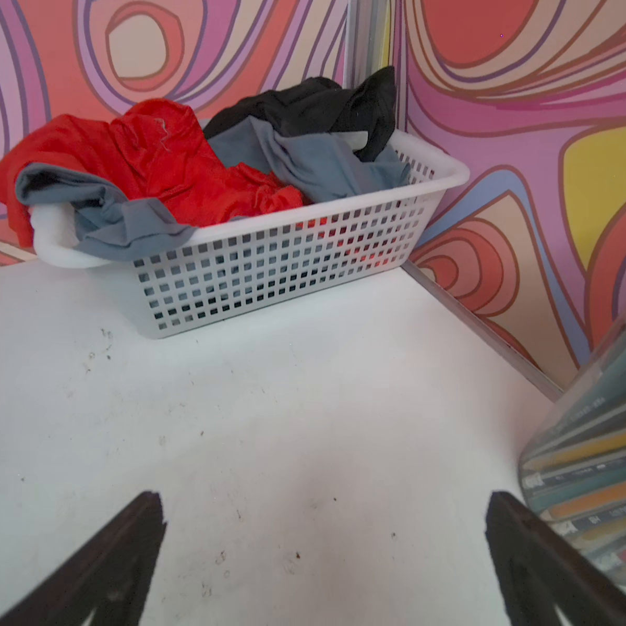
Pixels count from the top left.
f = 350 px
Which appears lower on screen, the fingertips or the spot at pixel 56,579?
In the shot, the spot at pixel 56,579 appears lower than the fingertips.
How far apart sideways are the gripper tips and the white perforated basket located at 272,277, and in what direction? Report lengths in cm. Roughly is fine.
Probably 4 centimetres to the left.
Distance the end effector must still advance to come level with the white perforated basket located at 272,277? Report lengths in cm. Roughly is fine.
Approx. 22 centimetres.
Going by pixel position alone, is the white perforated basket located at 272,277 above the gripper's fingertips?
Yes.
